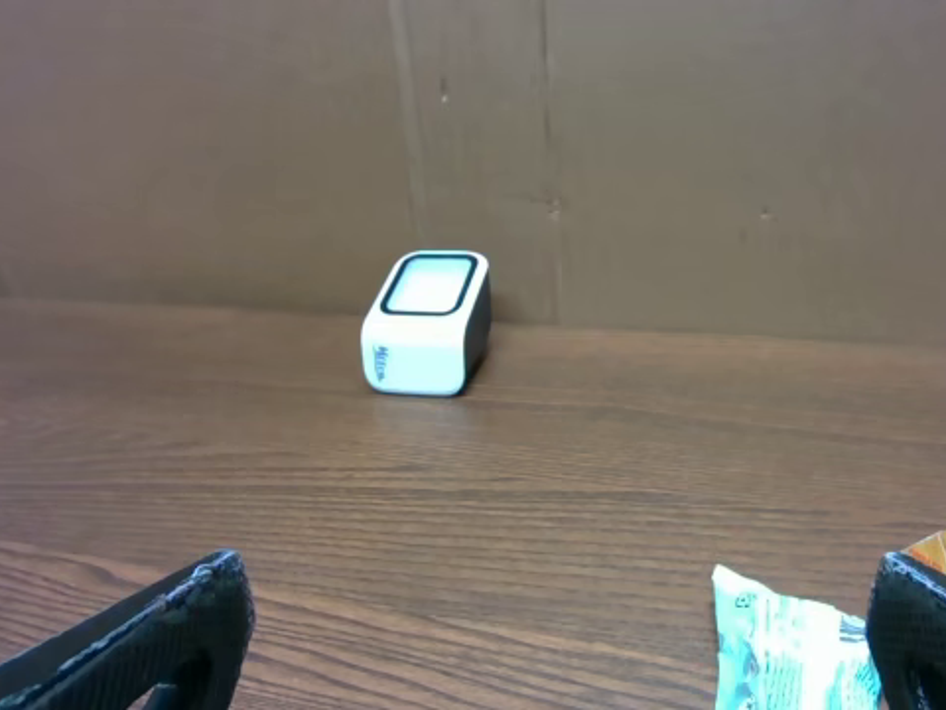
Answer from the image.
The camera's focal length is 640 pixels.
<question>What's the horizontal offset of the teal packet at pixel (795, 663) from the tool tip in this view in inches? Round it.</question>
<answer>Right by 4 inches</answer>
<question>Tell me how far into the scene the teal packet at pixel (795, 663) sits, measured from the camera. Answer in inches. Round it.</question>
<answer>10 inches</answer>
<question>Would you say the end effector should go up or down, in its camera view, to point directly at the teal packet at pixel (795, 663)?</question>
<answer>Down</answer>
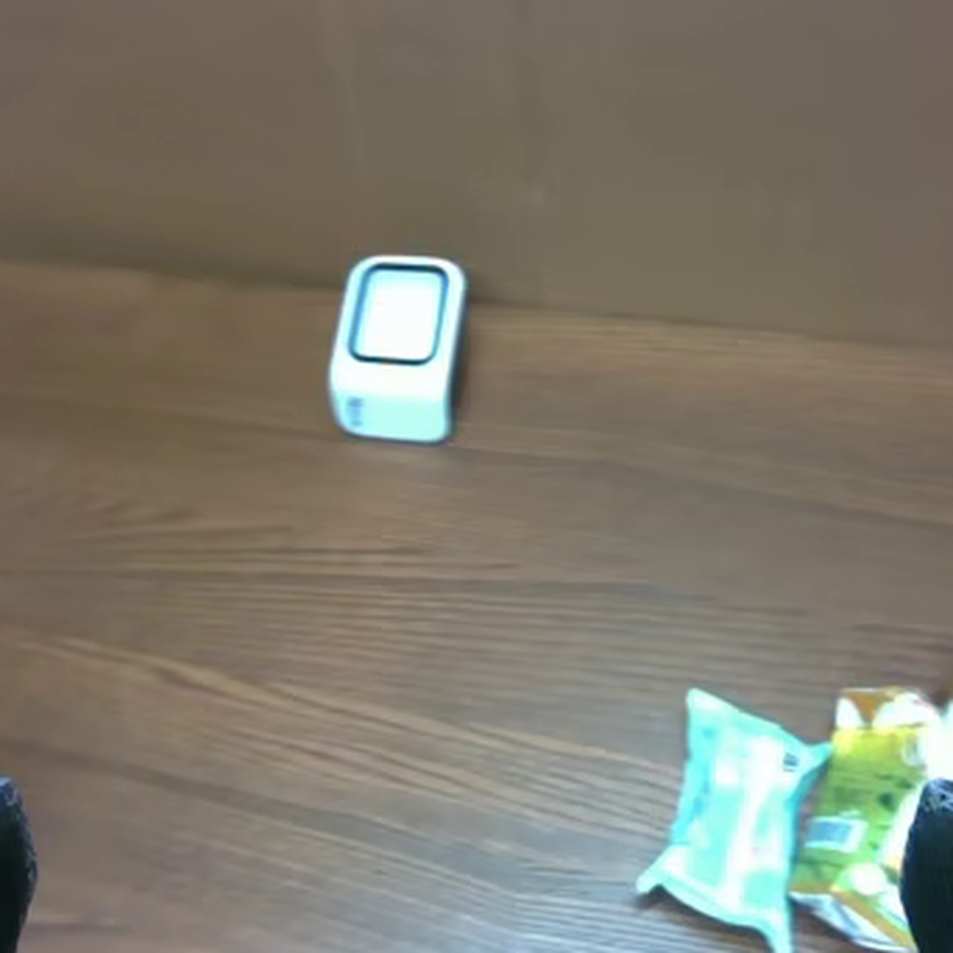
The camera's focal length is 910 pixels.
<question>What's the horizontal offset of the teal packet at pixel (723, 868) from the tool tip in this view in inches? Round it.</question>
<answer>Right by 5 inches</answer>
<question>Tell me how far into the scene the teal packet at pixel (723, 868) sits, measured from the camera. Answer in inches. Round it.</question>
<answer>19 inches</answer>
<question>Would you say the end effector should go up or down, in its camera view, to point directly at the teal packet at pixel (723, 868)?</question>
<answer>Down</answer>
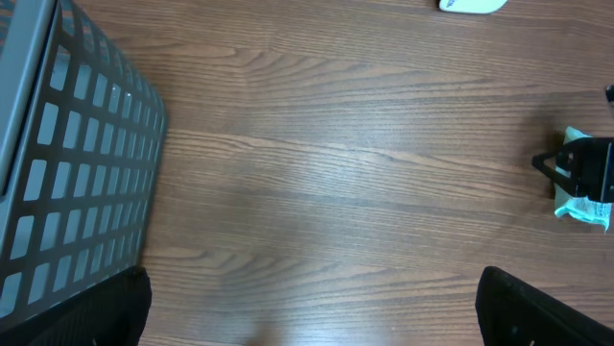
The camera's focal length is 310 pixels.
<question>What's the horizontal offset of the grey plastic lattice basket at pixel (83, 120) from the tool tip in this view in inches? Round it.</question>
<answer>Left by 7 inches</answer>
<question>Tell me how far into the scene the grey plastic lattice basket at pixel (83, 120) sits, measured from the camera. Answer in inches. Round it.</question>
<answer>9 inches</answer>
